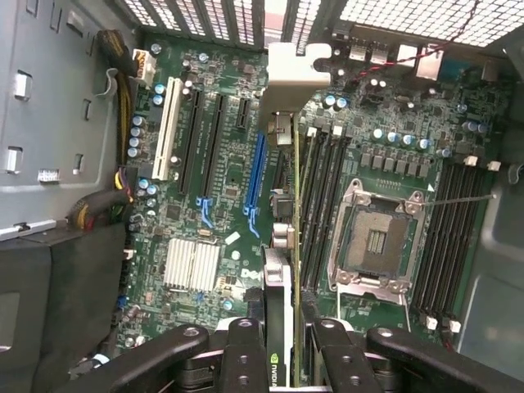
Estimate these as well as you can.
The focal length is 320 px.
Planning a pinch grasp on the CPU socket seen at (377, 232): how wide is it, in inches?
3.0 in.
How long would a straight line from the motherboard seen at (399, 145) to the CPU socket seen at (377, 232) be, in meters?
0.079 m.
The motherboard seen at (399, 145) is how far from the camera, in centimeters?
28.1 cm.
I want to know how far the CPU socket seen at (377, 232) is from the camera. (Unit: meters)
0.286 m.
